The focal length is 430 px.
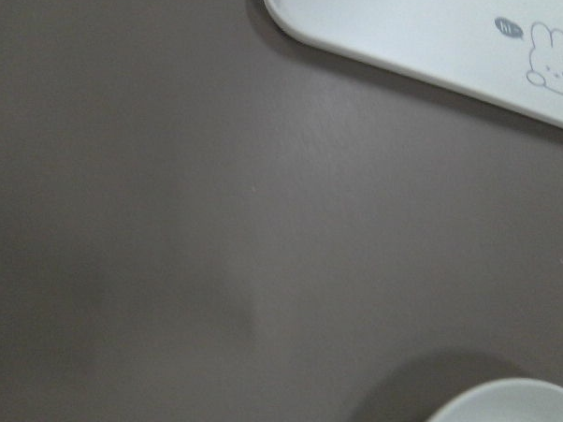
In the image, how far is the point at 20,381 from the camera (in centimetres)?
18.8

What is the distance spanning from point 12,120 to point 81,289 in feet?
0.298

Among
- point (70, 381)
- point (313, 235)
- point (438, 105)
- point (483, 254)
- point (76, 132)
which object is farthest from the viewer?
point (438, 105)

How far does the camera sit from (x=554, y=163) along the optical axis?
0.324 metres

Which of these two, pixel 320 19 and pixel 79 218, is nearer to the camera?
pixel 79 218

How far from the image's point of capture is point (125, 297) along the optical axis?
0.210 meters

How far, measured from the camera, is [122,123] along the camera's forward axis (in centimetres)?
23.1

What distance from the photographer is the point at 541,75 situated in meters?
0.342

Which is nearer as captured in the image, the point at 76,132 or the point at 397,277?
the point at 76,132

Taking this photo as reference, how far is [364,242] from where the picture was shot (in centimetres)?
25.8

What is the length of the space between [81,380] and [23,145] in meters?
0.116

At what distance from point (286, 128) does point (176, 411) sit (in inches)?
6.43

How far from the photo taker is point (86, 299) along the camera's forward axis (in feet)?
0.669

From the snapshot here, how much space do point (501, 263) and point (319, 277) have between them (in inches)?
5.14

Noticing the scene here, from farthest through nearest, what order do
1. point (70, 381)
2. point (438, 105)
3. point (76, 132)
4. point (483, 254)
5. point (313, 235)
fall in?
point (438, 105), point (483, 254), point (313, 235), point (76, 132), point (70, 381)

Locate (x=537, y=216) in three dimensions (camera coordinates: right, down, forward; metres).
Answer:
(0.180, 0.004, 0.306)

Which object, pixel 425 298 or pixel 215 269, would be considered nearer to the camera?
pixel 215 269

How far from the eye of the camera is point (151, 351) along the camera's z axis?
0.207 meters

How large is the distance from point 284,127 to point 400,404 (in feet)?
0.560

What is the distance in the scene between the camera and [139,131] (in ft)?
0.764

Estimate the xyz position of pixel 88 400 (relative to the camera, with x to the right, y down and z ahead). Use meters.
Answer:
(-0.087, 0.085, 0.194)

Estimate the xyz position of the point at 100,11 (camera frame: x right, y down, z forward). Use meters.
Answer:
(-0.101, -0.111, 0.242)

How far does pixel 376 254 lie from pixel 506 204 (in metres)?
0.111
